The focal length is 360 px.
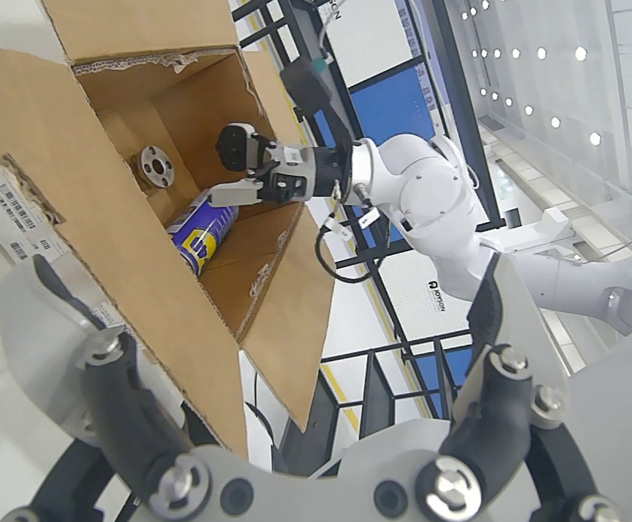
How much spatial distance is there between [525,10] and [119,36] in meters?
6.41

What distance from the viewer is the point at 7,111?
0.13m

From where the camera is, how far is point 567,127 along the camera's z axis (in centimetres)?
495.1

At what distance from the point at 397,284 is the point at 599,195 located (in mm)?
3423

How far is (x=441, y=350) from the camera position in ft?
5.61

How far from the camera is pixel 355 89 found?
293.8 cm

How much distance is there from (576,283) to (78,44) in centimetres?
70.1

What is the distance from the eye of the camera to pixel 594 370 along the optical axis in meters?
0.43

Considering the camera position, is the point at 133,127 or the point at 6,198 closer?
the point at 6,198

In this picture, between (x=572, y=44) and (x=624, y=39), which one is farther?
(x=572, y=44)

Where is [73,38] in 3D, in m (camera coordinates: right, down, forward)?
(-0.148, -0.135, 0.205)

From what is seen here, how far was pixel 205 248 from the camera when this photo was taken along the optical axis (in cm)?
43.5

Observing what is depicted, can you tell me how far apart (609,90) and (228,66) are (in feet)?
17.97

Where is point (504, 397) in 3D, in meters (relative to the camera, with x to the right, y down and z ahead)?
(0.041, 0.029, 0.078)

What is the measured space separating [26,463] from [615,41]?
225.55 inches

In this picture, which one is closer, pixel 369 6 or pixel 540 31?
pixel 369 6

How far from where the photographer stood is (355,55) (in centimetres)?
280.8

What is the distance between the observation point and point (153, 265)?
20.0cm

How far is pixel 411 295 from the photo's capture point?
3.75 metres

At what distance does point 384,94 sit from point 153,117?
2820 mm

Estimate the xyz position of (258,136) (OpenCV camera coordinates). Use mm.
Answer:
(-68, -145, 417)

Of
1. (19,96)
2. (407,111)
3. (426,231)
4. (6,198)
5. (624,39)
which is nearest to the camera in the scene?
(19,96)

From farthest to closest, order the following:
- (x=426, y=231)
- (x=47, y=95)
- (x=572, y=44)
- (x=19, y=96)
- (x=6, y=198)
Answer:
(x=572, y=44) > (x=426, y=231) > (x=6, y=198) > (x=47, y=95) > (x=19, y=96)
